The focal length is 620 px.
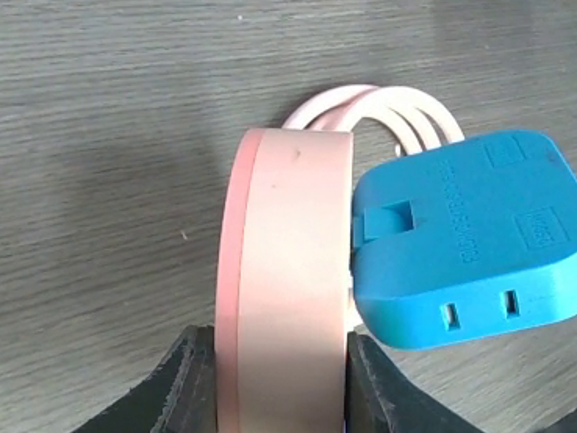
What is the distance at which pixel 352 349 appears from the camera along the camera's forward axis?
0.411 feet

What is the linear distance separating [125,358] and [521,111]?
0.248 metres

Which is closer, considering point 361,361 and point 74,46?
point 361,361

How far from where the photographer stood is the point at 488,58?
32.3 cm

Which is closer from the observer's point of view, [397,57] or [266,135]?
[266,135]

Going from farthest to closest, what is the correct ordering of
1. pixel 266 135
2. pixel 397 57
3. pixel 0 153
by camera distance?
pixel 397 57 > pixel 0 153 > pixel 266 135

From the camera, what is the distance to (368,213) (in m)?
0.155

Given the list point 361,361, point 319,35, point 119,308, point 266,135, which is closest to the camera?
point 361,361

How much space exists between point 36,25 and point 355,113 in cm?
12.6

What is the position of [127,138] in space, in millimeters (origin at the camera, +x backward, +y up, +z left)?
(-216, 27, 56)

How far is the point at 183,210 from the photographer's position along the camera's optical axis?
229 mm

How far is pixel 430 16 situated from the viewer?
297 mm

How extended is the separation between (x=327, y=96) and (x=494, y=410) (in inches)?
8.24

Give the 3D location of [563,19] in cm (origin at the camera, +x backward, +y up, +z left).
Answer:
(-35.8, 11.3, -15.8)

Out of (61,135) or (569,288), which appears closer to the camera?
(569,288)

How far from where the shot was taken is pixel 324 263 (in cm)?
12.7

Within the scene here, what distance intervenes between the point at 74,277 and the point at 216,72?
0.091 meters

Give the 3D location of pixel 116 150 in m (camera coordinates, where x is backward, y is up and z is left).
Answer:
(-0.214, 0.022, 0.059)

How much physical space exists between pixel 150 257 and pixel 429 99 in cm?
14.5

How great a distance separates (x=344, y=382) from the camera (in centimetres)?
12.9

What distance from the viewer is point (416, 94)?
27.9cm

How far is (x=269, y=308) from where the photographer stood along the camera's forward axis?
12.5cm

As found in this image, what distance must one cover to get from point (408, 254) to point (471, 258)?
0.047ft
